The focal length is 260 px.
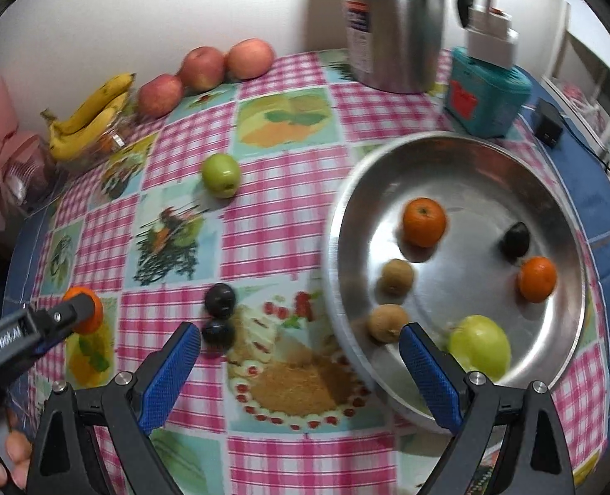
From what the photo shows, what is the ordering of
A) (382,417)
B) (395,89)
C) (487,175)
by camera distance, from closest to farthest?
1. (382,417)
2. (487,175)
3. (395,89)

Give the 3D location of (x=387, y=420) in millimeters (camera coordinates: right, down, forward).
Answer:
(58, 118, 139)

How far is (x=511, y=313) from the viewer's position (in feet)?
0.49

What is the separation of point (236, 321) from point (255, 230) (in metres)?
0.08

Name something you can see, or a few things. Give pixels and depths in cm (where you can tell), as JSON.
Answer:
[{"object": "teal plastic box", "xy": [486, 92], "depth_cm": 16.3}, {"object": "green apple", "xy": [221, 174], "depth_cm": 20.4}, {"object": "shallow round steel tray", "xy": [554, 203]}, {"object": "brushed-steel jug", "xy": [390, 26]}, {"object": "glossy yellow-green apple", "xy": [480, 347], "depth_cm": 11.7}]

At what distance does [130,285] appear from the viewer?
214 mm

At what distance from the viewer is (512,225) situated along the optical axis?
0.522ft

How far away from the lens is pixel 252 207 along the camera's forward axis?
222 millimetres

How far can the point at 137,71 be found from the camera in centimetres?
30.6

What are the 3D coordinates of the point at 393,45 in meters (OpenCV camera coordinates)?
(0.101, -0.227, 0.206)

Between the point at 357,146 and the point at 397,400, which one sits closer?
the point at 397,400

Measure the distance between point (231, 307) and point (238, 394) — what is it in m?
0.07

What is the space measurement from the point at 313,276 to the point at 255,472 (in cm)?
16.2

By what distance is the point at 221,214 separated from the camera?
0.739 ft

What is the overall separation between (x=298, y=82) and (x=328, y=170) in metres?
0.17

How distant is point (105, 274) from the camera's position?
225mm

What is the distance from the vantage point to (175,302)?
0.20m

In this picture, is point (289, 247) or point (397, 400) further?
point (289, 247)
